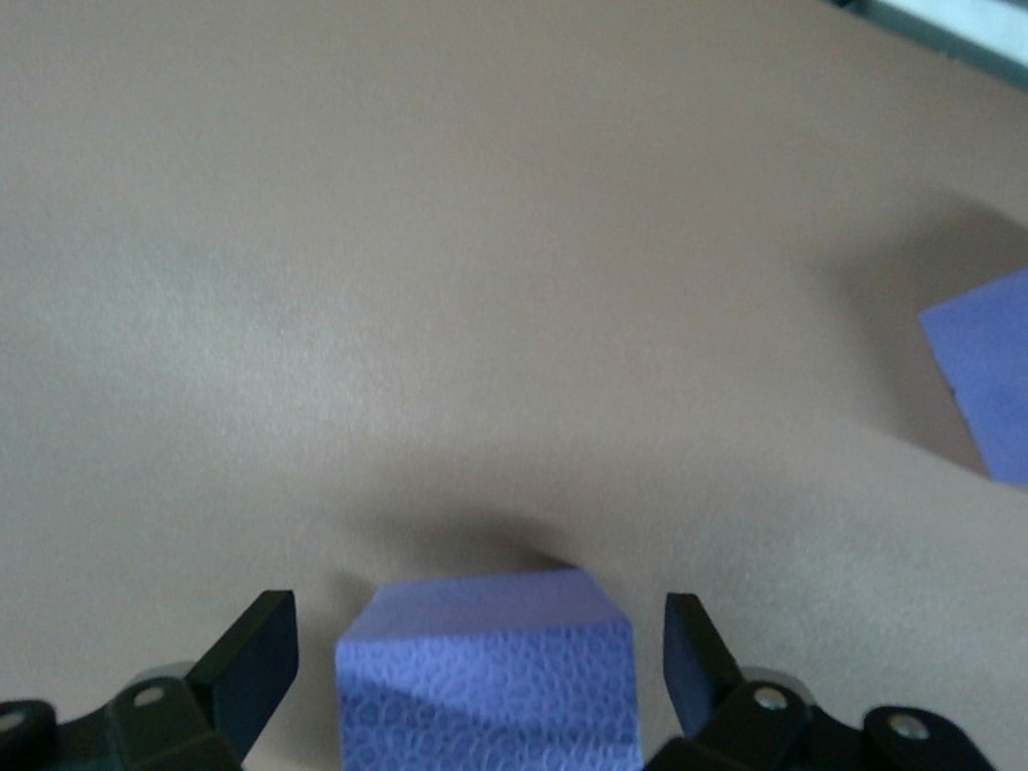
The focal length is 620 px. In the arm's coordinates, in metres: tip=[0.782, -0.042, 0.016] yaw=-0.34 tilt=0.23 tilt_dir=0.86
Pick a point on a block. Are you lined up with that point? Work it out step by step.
Block: pixel (493, 673)
Going straight down, the gripper lands at: (479, 627)
Offset right in the picture ≈ 0.002 m
Offset up in the picture ≈ 0.001 m
Picture right, in the arm's axes = (cos(yaw), sin(yaw)) = (cos(-0.34), sin(-0.34)) = (0.943, -0.333)
Picture up, in the arm's axes = (-sin(yaw), cos(yaw)) = (0.333, 0.943)
Move = offset right × picture right + offset up × picture up = 0.002 × (0.943, -0.333) + 0.001 × (0.333, 0.943) = (0.002, 0.000) m
Goal = tip + move = (0.782, -0.042) + (0.002, 0.000) = (0.784, -0.042) m
Length of the move = √(0.002² + 0.000²) = 0.002 m
Lined up (within 0.02 m)? 0.002 < 0.02, so yes
